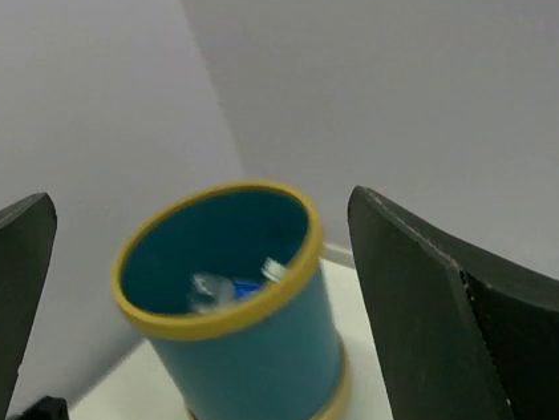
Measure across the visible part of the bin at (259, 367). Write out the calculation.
Physical span: about 19.7 cm
Opposite edges: (150, 340), (328, 304)
Span in pixels = sqrt((328 - 150)^2 + (340 - 304)^2) = 182 px
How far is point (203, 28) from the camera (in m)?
0.904
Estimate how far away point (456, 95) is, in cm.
62.6
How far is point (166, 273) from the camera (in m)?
0.685
